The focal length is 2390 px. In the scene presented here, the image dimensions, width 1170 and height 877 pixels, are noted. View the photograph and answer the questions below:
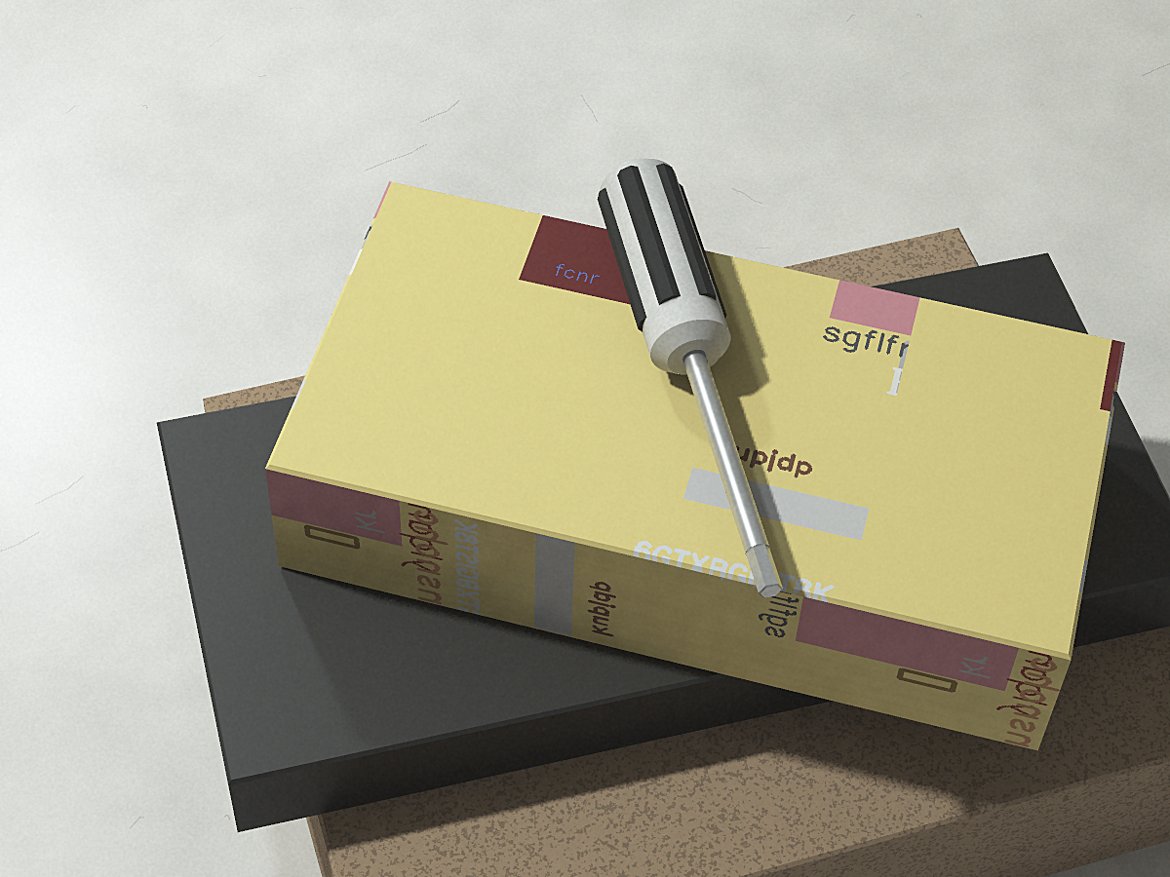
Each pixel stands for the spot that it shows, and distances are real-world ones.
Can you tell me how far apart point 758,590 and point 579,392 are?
6.8 centimetres

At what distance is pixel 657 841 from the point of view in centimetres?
52.3

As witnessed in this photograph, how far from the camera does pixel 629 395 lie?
1.700 ft

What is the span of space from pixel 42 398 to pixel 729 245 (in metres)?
0.199

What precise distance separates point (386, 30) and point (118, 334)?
0.460 ft

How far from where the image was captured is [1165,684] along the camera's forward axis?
1.806 feet

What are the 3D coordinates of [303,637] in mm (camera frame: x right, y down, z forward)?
(-62, 44, 525)

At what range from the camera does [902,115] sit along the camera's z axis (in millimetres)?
722

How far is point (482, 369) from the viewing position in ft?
1.710

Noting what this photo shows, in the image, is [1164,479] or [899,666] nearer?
[899,666]

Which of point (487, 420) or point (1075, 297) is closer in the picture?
point (487, 420)

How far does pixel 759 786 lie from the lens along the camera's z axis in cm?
53.2

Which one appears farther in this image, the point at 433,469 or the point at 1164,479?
the point at 1164,479

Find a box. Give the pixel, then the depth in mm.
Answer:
(608, 492), 503 mm

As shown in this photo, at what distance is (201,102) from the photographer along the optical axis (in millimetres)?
718

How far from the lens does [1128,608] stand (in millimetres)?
547

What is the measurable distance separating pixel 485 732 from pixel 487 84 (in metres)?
0.272

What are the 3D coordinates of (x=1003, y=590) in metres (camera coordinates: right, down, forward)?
(0.086, 0.031, 0.491)
